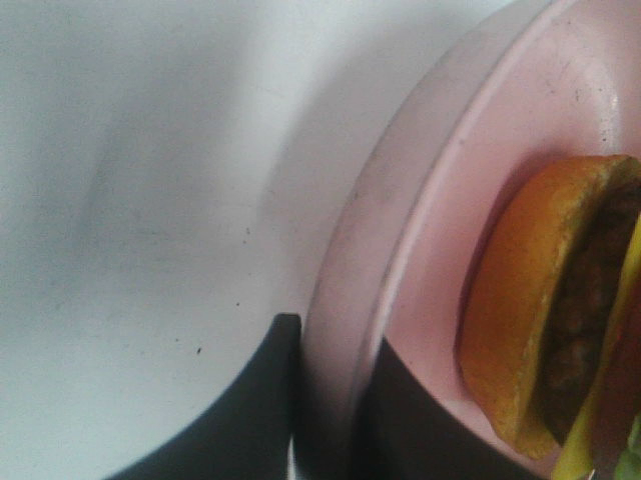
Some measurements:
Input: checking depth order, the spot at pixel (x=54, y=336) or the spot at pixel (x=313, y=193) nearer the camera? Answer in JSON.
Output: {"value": "spot at pixel (x=54, y=336)"}
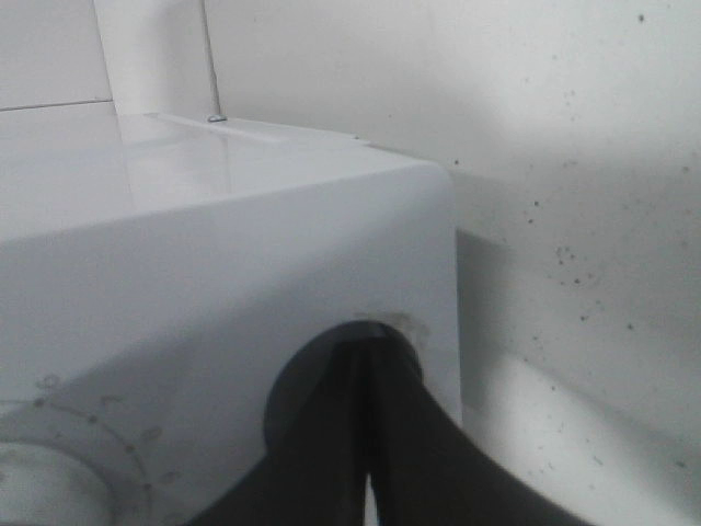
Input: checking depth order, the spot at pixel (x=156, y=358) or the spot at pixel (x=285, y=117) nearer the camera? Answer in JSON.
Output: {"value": "spot at pixel (x=156, y=358)"}
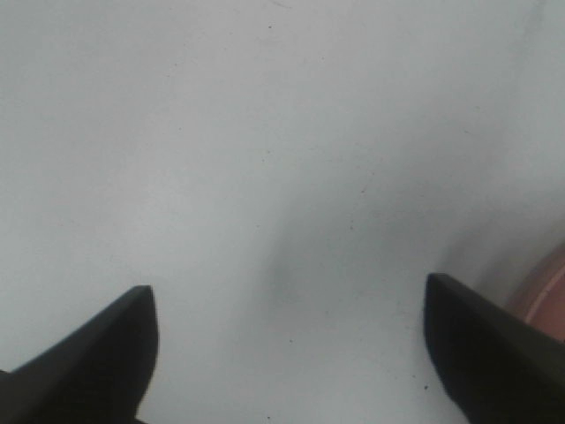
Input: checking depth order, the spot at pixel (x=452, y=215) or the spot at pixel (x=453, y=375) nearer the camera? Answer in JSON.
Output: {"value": "spot at pixel (x=453, y=375)"}
